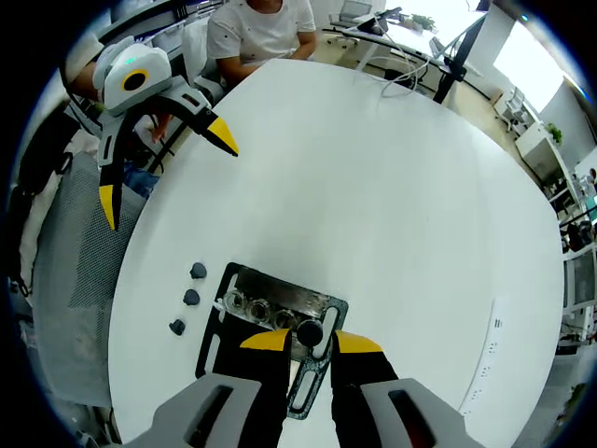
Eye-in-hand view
From the viewpoint of this photo, the spot at pixel (232, 399) is 44 millimeters away.
From where the picture was taken, the spot at pixel (154, 324) is about 179 millimeters away.
The dark stopper at pixel (310, 330) and the spot at pixel (154, 324) are 212 millimeters apart.
Straight-line distance, the spot at pixel (311, 233) to the spot at pixel (186, 244): 156 millimeters.
Between the spot at pixel (203, 269) and the spot at pixel (336, 256), the distance is 151 millimeters.
distance from the spot at pixel (232, 399) to the spot at pixel (247, 252) is roughly 178 millimeters
The camera sees the dark stopper at pixel (310, 330) at a depth of 127 millimeters.
